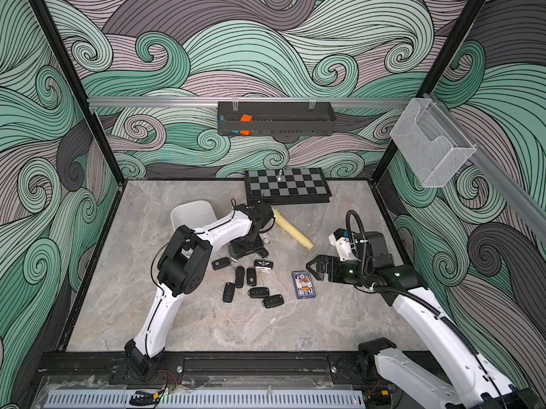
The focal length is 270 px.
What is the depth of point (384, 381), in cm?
72.8
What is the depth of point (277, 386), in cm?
72.6
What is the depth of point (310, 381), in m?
0.730
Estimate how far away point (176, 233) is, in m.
0.590
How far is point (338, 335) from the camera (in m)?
0.813
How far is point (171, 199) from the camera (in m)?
1.168
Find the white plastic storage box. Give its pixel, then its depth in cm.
(200, 213), 108.0 cm
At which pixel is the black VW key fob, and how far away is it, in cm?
(224, 262), 95.9 cm
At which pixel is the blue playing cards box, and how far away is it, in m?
(302, 279), 0.903 m
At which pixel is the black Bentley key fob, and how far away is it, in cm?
(259, 264), 95.2 cm
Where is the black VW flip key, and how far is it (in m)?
(252, 275), 0.925 m
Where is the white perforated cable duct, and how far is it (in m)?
(263, 399), 0.707 m
